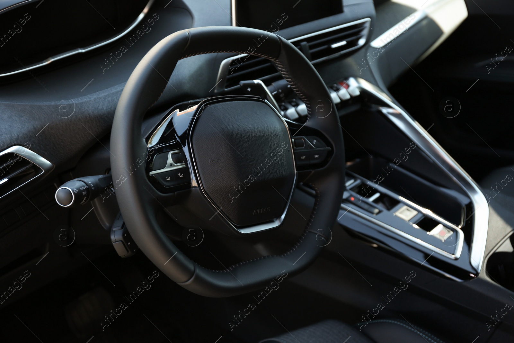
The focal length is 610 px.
Input: Determine the physical width of the steering wheel. I need it in centimeters.
Output: 32.5 centimeters
Input: Hey, how wide's the black leather steering wheel rim (centimeters)?
Output: 30.7 centimeters
Input: teleop here, will the chrome trim strip at x=443, y=164 fit between the pads at 5 centimeters open?
Output: yes
Input: Measure the width of the airbag cover from the image. I need it in centimeters.
Output: 15.9 centimeters
Input: I want to know how far the air vent at x=304, y=44 is from the black leather steering wheel rim at x=137, y=147. I need it in centimeters.
Output: 41.1 centimeters
